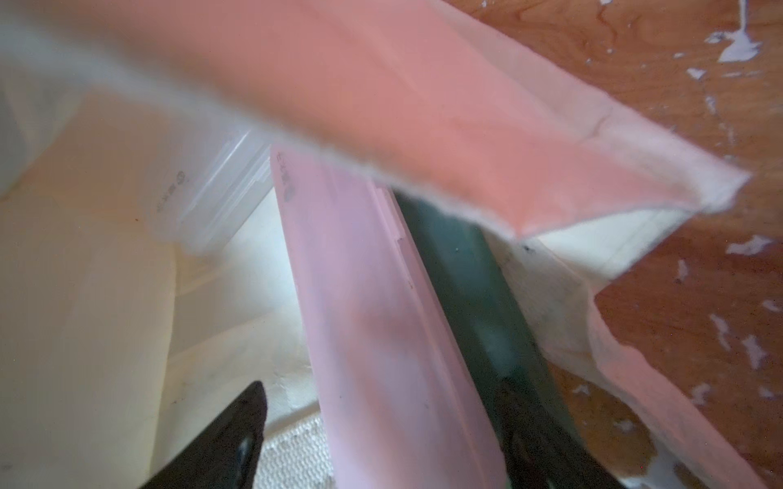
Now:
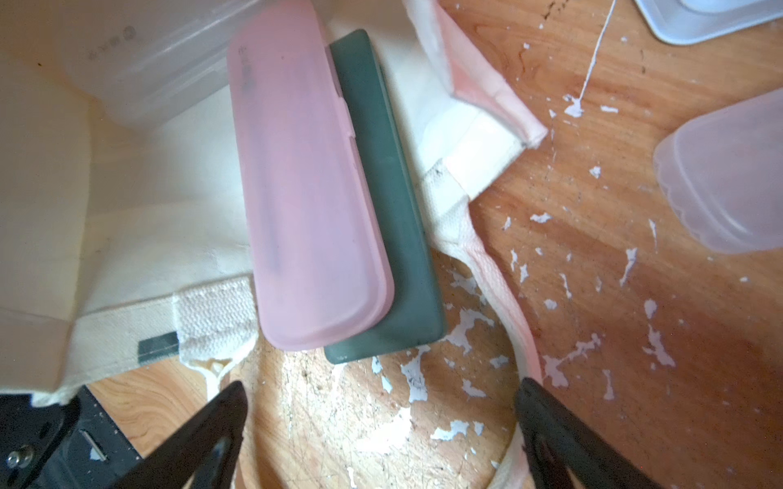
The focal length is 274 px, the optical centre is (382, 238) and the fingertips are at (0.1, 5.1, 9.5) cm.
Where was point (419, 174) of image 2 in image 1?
[500, 253]
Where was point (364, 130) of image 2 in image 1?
[415, 214]
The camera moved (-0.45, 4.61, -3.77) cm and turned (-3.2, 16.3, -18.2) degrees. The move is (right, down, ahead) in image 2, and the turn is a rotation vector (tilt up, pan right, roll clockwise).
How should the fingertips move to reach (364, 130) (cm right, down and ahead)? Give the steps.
In image 1: (415, 214)
Lens distortion: small, but non-square pixels can throw off triangulation
Depth by eye ≈ 16.3 cm
Right of the camera ≈ -1.1 cm
Down from the camera ≈ -6.0 cm
From the fingertips = (right, down, depth) − fingertips = (-1.1, -6.0, 16.3) − (0.1, 5.1, 9.5) = (-1.2, -11.1, 6.8) cm
Between the fingers? no
